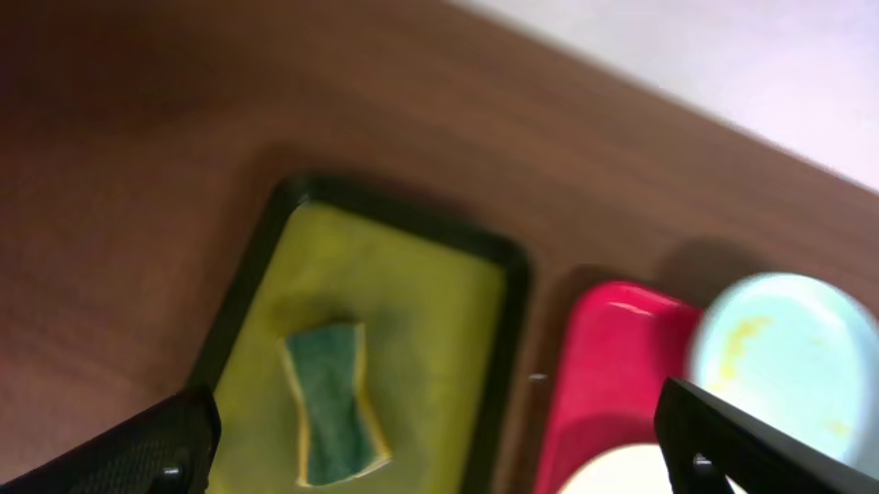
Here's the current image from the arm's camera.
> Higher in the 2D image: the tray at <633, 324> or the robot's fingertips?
In the 2D image, the tray at <633, 324> appears higher than the robot's fingertips.
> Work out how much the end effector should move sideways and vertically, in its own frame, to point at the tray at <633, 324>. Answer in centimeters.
Aligning the claw with the tray at <633, 324> in the gripper frame takes 15.9 centimetres to the right and 14.7 centimetres down.
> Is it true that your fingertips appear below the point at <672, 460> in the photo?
No.
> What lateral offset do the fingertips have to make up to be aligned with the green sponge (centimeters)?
Roughly 5.8 centimetres to the left for the green sponge.
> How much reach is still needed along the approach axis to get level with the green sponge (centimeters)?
11.6 centimetres or so.
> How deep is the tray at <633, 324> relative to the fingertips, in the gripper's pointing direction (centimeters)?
It's 23.2 centimetres.
